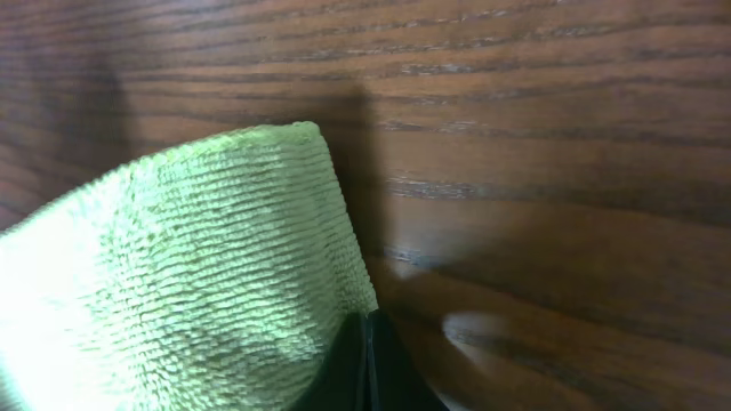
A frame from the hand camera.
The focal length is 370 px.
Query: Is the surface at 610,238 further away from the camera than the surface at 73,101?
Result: no
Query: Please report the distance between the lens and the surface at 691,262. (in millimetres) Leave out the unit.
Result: 72
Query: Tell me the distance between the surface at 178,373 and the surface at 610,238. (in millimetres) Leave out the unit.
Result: 104
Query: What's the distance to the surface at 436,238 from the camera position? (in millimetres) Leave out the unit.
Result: 95
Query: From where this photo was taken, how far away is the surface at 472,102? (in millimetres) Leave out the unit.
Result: 92
